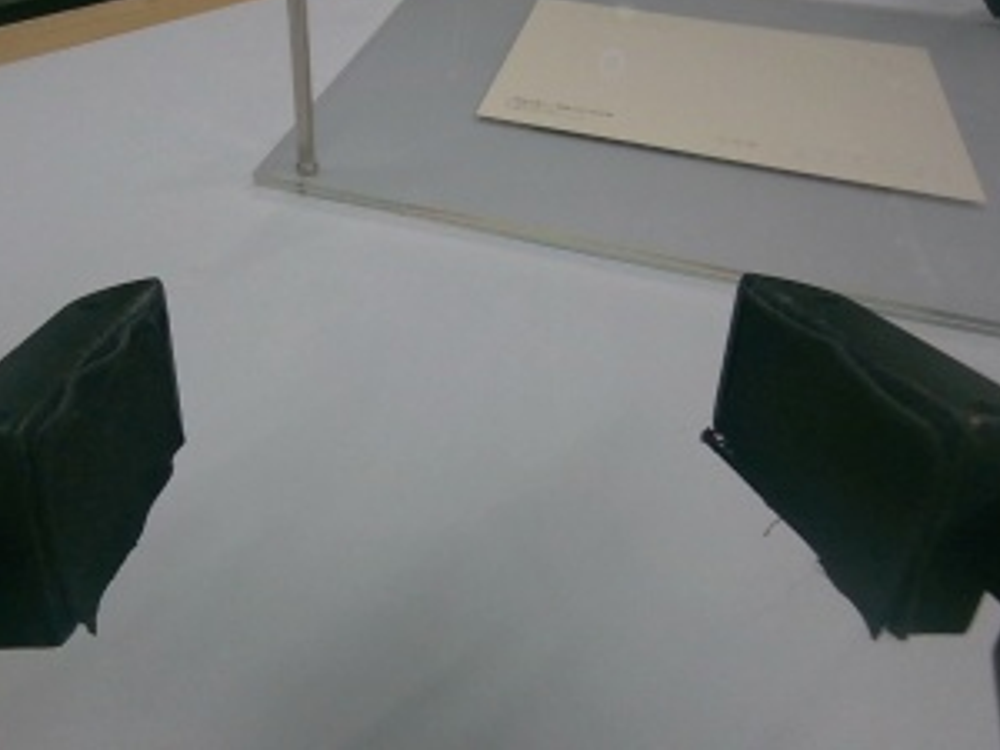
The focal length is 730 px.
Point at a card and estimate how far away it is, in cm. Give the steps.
Position in the image: (735, 91)
Edges: (511, 53), (955, 127)
Span in pixels = sqrt((955 - 511)^2 + (127 - 53)^2) = 450 px
Real span: about 19.0 cm
Distance = focal length * real span / span in pixels = 730 * 19.0 / 450 = 30.8 cm
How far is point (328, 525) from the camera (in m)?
0.163
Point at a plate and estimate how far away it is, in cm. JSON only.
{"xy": [448, 135], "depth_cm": 28.6}
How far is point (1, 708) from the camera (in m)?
0.134
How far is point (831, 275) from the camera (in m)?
0.229
